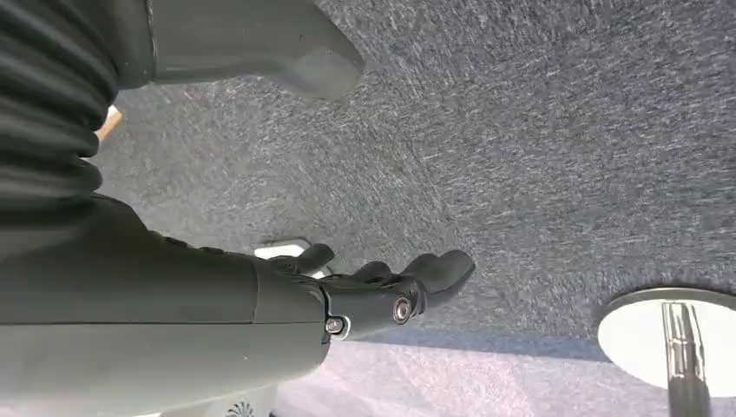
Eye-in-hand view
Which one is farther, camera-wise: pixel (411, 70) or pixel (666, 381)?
pixel (666, 381)

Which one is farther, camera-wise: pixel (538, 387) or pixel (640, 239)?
pixel (538, 387)

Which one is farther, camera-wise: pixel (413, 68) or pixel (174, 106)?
pixel (174, 106)

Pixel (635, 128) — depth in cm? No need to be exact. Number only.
59

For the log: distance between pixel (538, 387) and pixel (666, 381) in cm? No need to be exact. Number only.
42

